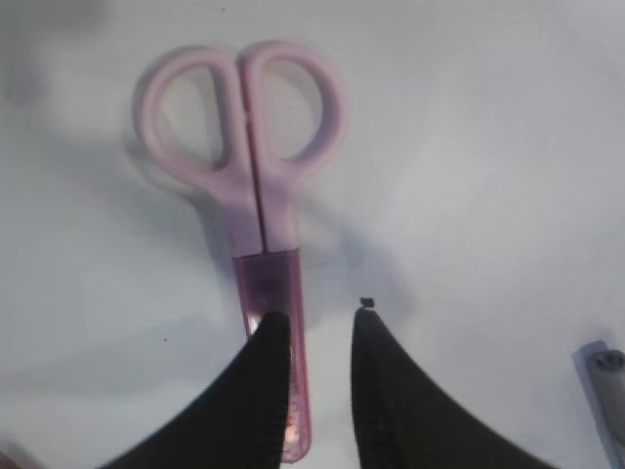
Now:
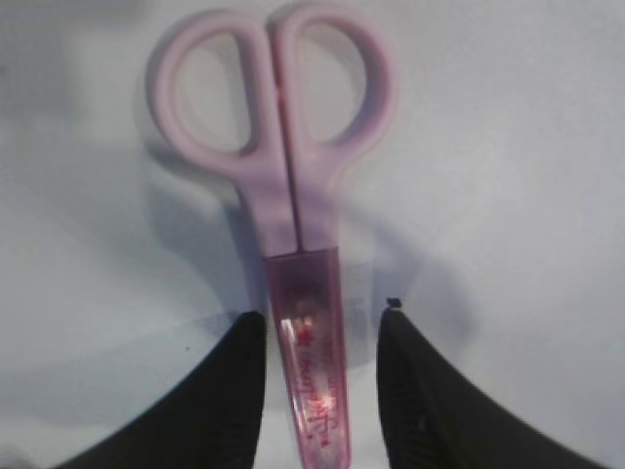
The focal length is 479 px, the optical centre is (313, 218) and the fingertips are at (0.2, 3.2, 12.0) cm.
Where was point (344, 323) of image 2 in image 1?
[304, 312]
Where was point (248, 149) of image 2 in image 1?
[220, 163]
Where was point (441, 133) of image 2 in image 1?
[388, 149]
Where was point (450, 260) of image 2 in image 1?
[396, 253]
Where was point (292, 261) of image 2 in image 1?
[258, 261]
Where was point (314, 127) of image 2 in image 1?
[278, 145]
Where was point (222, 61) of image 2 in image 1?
[198, 87]
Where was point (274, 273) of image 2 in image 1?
[243, 271]
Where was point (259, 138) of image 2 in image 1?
[230, 154]
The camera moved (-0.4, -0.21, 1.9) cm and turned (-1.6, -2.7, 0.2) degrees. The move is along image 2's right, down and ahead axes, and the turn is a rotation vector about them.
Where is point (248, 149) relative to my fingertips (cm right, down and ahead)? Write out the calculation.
In image 1: (220, 163)
Lens distortion: small
With the camera's turn undone = (220, 163) rotated by (1.6, 2.7, -0.2) degrees = (243, 150)
Shift in x = 243 - 248 = -5 px, too small to triangulate
Estimated depth: about 11.1 cm
Right of the camera = (x - centre x) * depth / focal length = (248 - 313) * 11.1 / 479 = -1.5 cm
Down from the camera = (y - centre y) * depth / focal length = (149 - 218) * 11.1 / 479 = -1.6 cm
Offset = (right, down, depth) - fingertips = (-1.5, -1.6, 11.1) - (0.2, 3.2, 12.0) = (-1.7, -4.8, -0.9) cm
If I closed now, would that point be between the fingertips? no
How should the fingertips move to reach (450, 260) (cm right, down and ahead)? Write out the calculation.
In image 1: (396, 253)
Lens distortion: small
With the camera's turn undone = (396, 253) rotated by (1.6, 2.7, -0.2) degrees = (419, 240)
Shift in x = 419 - 450 = -31 px
Pixels from centre = 419 - 313 = 106 px
Depth = (focal length * move right - pixels from centre * move ahead) / shift = (479 * (-0.4) - 106 * 1.9) / (-31) = (-191.6 - 201.4) / (-31) = -393 / (-31) = 12.7 cm
Right of the camera = (x - centre x) * depth / focal length = (450 - 313) * 12.7 / 479 = 3.6 cm
Down from the camera = (y - centre y) * depth / focal length = (260 - 218) * 12.7 / 479 = 1.1 cm
Offset = (right, down, depth) - fingertips = (3.6, 1.1, 12.7) - (0.2, 3.2, 12.0) = (3.4, -2.1, 0.7) cm
If I closed now, would that point be between the fingertips? maybe
